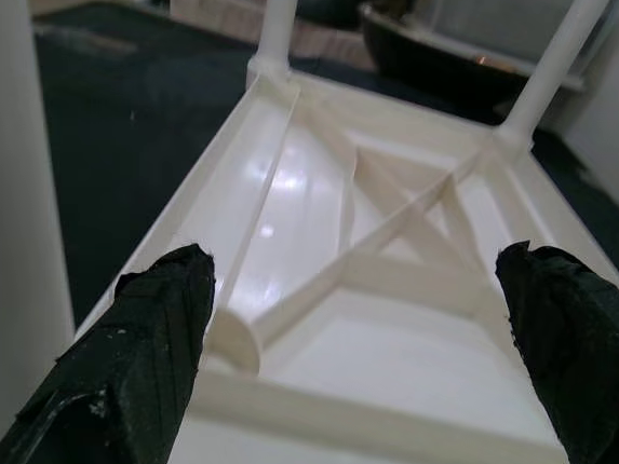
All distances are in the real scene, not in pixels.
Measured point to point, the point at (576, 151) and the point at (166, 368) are sixty-two centimetres apart.
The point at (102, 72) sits forty-three centimetres from the camera.
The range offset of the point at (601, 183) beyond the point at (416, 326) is twenty-seven centimetres.
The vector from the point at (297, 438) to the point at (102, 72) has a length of forty-one centimetres.
